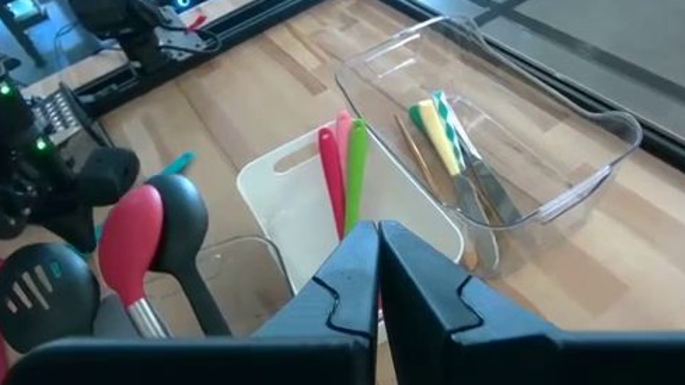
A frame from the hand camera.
[request] From the surface at [318, 220], how far is the surface at [2, 272]?
[reply] 27.7 cm
[request] Give me the depth of the surface at [318, 220].
[reply] 49.0 cm
[request] If you measured straight from the surface at [513, 125] to the surface at [199, 115] with a ruler, what would you get?
[reply] 41.8 cm
